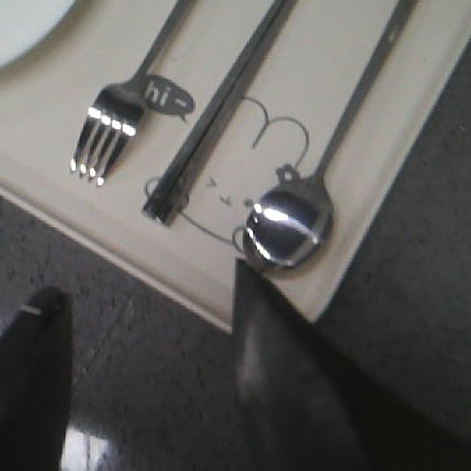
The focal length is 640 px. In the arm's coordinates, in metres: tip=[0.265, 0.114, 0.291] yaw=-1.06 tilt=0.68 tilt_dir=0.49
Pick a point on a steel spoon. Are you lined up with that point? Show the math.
Steel spoon: at (291, 221)
Where the gripper would land, going straight down: (155, 355)
Offset right in the picture ≈ 0.064 m
Offset up in the picture ≈ 0.057 m
Picture right, in the arm's axes = (cos(yaw), sin(yaw)) = (cos(-1.06), sin(-1.06)) = (0.489, -0.872)
Picture up, in the arm's axes = (-sin(yaw), cos(yaw)) = (0.872, 0.489)
Move = offset right × picture right + offset up × picture up = 0.064 × (0.489, -0.872) + 0.057 × (0.872, 0.489) = (0.081, -0.028) m
New position = tip + move = (0.265, 0.114) + (0.081, -0.028) = (0.346, 0.086) m
Length of the move = √(0.081² + (-0.028)²) = 0.086 m
Lined up (within 0.02 m)? 0.086 ≥ 0.02, so no
